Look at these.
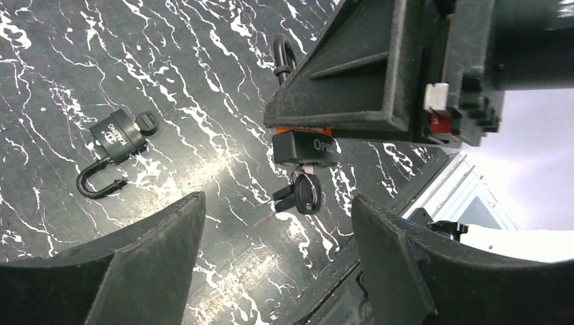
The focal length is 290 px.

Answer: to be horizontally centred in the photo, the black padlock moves right.
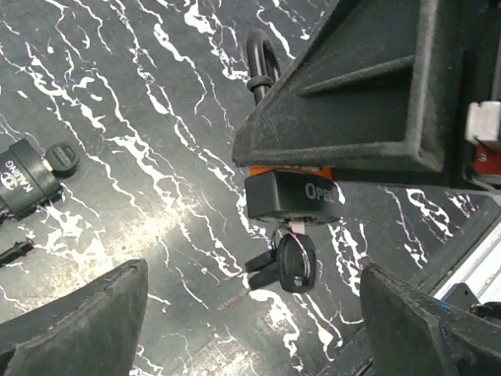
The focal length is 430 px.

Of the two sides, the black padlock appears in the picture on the left.
